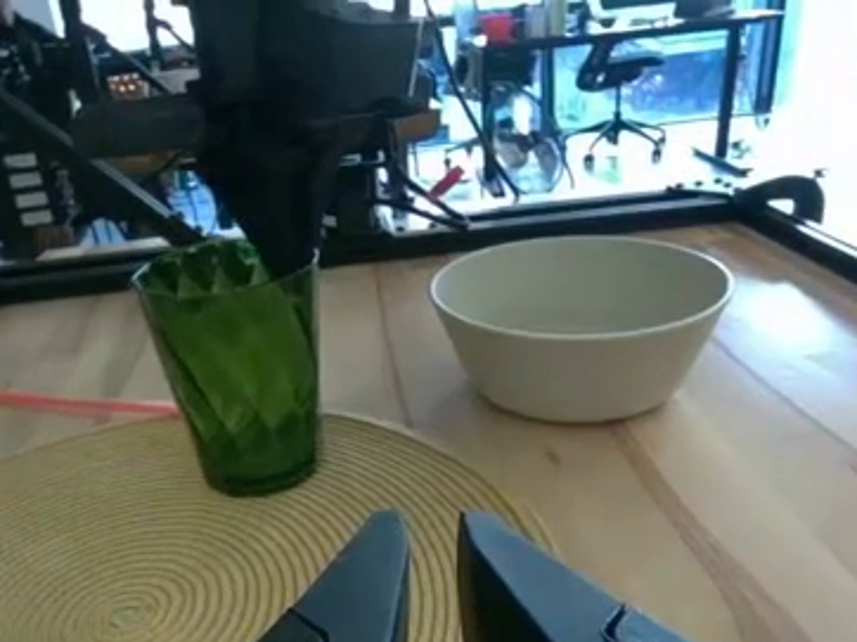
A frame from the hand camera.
> Hit the white bowl at pixel (578, 316) sideways toward the nearest side edge of the frame. Which way is that, right or left?
Right
> If this photo were rotated 90 degrees counterclockwise, would the green cup end up nearer the top or bottom?
Bottom
